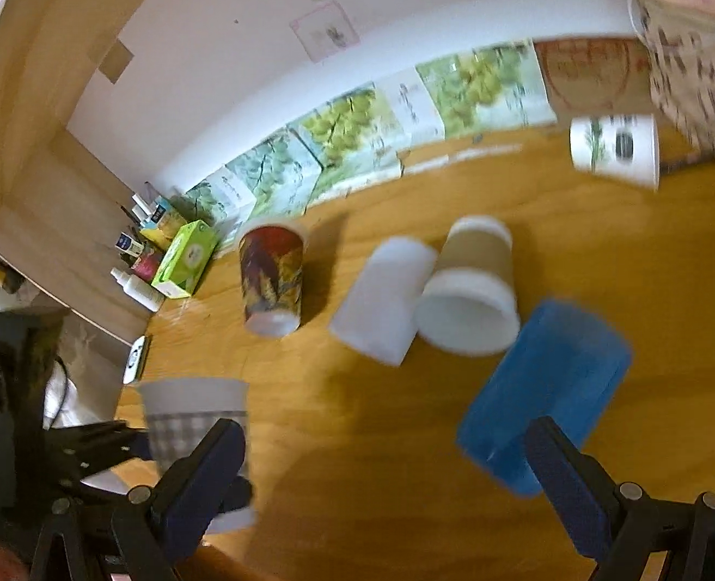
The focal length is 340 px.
Relative to the camera, the point at (x=540, y=179) sits at a depth of 29.2 cm.
The point at (x=478, y=185) lies at roughly 33.1 cm from the camera.
The point at (x=233, y=194) appears at a camera distance of 60.9 cm.
From the camera's viewpoint, the farther of the point at (x=415, y=368) and the point at (x=327, y=282) is the point at (x=327, y=282).
When the point at (x=327, y=128) and the point at (x=612, y=107) are compared by distance to the camera, the closer is the point at (x=612, y=107).
